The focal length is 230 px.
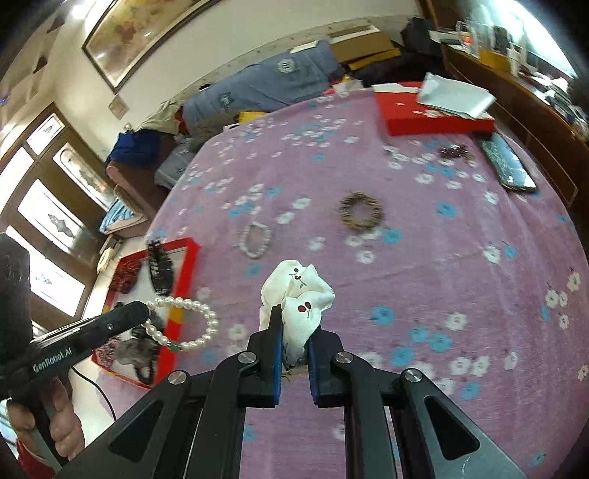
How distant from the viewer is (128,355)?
0.792 feet

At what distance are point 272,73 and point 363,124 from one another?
1.322 m

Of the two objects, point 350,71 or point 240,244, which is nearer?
point 240,244

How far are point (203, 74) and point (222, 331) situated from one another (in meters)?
2.228

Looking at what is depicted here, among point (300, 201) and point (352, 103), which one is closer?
point (300, 201)

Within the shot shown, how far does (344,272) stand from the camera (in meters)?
0.256

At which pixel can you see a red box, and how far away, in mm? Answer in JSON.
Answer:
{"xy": [431, 118], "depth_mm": 296}

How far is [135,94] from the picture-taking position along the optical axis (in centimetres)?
160.9

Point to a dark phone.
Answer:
(508, 166)

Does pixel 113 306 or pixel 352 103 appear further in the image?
pixel 352 103

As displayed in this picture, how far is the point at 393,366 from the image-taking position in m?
0.181

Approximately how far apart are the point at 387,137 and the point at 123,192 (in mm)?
2044

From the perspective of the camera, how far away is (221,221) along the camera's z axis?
0.403 metres

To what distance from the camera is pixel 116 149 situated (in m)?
1.272

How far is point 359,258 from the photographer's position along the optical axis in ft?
0.845

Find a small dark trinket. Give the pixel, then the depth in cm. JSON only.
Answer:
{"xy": [457, 151], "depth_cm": 27.0}

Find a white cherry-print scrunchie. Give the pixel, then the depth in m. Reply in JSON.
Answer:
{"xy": [298, 295], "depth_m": 0.122}

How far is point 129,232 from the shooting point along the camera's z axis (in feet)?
7.414

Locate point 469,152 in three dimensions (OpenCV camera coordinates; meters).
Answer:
(0.304, -0.173, 0.265)

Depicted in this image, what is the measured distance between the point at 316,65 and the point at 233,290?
1.543 meters

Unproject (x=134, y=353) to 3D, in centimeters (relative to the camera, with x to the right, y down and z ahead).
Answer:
(-22.4, 14.2, 24.2)
